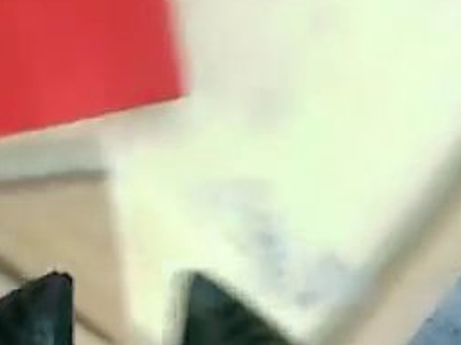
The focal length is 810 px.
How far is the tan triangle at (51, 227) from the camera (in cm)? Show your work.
Real size ≈ 2.4 cm
Edge pixels: (19, 276), (87, 174)
Apparent size = √((87 − 19)² + (276 − 174)²) = 123 px
Distance from the camera = focal length × real size / apparent size = 810 × 2.4 / 123 = 15.8 cm
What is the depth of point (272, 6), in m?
0.145
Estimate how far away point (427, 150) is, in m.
0.151
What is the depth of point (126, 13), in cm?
13.8
